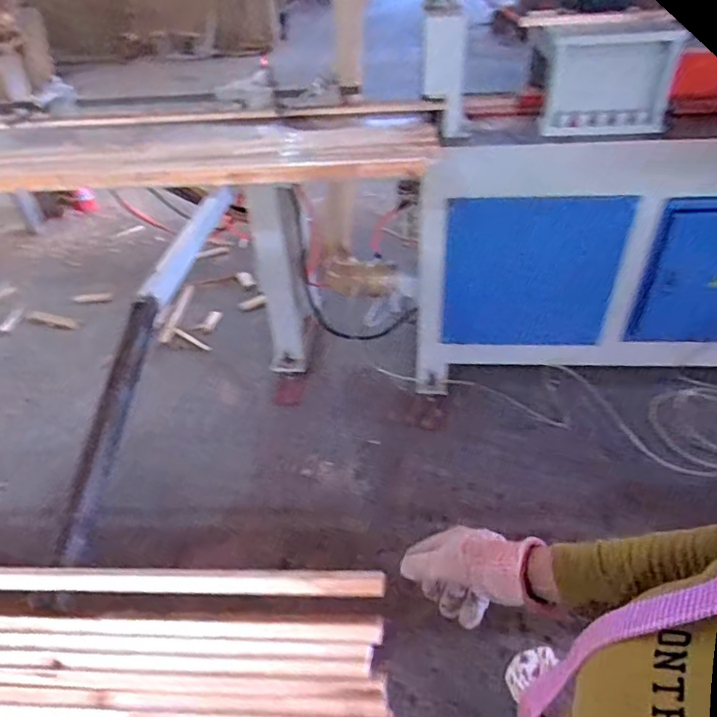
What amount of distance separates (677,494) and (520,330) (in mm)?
689

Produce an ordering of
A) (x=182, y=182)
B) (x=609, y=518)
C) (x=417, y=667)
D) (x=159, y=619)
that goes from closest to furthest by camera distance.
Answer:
(x=159, y=619) → (x=417, y=667) → (x=182, y=182) → (x=609, y=518)

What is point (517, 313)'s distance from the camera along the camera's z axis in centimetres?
181.9

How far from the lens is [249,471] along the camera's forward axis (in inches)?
76.97

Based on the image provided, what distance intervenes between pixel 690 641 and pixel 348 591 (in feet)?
1.471

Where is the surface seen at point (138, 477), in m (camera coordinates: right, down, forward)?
(-0.809, 0.437, 1.974)

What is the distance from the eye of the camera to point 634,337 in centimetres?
175.5

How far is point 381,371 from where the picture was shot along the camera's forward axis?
6.917 feet

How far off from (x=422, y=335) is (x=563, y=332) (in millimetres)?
543

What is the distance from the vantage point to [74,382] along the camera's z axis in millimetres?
2444

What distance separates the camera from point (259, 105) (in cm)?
199.8

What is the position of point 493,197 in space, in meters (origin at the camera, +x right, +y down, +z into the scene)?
(0.373, -0.445, 1.483)

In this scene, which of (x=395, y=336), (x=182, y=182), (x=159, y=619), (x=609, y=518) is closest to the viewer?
(x=159, y=619)

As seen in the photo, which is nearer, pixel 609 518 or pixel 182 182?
pixel 182 182

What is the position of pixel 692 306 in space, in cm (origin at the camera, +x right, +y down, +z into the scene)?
(99.2, -15.4, 159.3)

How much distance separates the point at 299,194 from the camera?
188.0 centimetres

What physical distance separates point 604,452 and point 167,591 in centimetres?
153.4

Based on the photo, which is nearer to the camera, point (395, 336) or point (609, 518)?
point (609, 518)

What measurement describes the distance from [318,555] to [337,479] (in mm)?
264

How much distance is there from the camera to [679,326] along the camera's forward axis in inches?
65.51

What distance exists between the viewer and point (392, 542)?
1644mm

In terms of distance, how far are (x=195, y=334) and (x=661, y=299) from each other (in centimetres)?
208.7

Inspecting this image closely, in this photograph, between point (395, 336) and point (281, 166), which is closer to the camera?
point (281, 166)
